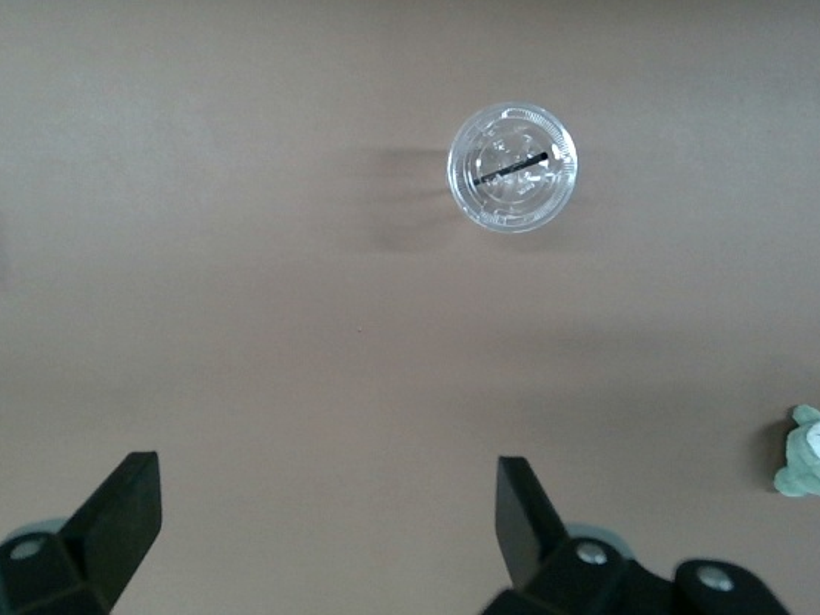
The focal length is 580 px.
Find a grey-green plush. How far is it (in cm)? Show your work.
Location: (811, 454)
Edges: (806, 496), (817, 409)
Size in pixels = sqrt((817 - 806)^2 + (496 - 409)^2) = 88 px
Physical size ≈ 8.7 cm
Distance from the camera = focal length * physical size / size in pixels = 580 * 8.7 / 88 = 57.3 cm
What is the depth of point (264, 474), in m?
0.607
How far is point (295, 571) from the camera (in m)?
0.617
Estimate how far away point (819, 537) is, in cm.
60.5
